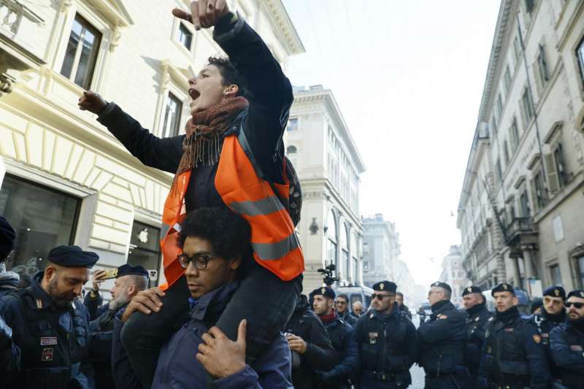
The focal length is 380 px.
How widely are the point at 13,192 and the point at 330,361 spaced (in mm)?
7908

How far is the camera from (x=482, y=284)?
41.9 meters

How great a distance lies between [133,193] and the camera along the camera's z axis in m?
11.3

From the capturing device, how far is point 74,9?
9.74 meters

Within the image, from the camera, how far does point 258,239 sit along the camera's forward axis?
178cm

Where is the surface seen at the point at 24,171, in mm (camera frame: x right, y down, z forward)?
(-5880, -513, 8258)

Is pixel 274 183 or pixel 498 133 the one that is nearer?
pixel 274 183

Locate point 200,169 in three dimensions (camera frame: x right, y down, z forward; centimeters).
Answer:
(-50, -13, 204)

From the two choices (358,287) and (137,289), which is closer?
(137,289)

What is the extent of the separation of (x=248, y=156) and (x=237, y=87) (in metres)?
0.53

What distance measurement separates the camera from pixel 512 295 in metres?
5.75

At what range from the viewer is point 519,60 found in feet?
73.1

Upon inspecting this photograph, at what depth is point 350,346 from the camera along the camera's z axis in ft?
18.7

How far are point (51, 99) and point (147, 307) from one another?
9.02 meters

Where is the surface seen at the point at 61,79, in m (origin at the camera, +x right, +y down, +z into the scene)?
(-5.65, -2.81, 9.21)

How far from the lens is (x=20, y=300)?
330 cm

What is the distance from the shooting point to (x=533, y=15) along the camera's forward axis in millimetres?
19312

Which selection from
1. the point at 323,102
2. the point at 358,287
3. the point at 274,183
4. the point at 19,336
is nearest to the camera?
the point at 274,183

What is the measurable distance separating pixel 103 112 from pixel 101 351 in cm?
278

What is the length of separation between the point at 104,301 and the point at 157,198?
355 centimetres

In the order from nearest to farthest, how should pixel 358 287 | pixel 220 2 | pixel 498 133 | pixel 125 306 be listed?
pixel 220 2
pixel 125 306
pixel 358 287
pixel 498 133

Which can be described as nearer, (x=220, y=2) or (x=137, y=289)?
(x=220, y=2)

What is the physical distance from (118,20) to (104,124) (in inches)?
415
